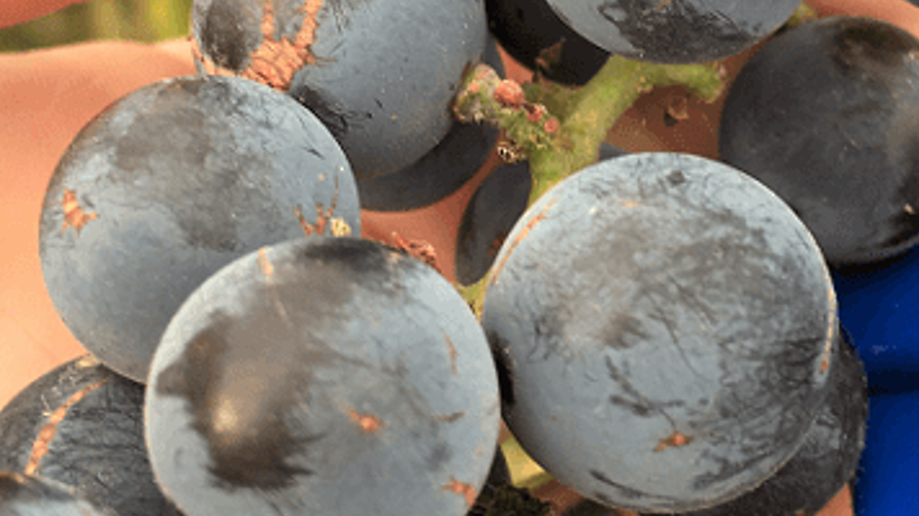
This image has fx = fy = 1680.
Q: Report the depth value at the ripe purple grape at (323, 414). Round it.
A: 0.07m
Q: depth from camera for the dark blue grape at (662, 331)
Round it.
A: 0.08m
